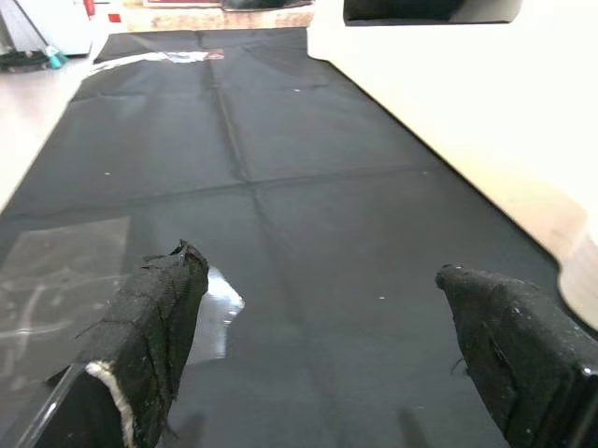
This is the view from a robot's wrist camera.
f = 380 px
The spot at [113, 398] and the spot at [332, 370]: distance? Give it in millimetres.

124 mm

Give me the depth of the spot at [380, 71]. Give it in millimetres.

419 mm

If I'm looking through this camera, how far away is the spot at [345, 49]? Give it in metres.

0.505 m

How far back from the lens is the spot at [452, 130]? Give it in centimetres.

31.3 cm

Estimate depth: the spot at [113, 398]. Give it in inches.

2.3 in

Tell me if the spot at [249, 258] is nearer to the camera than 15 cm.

Nope

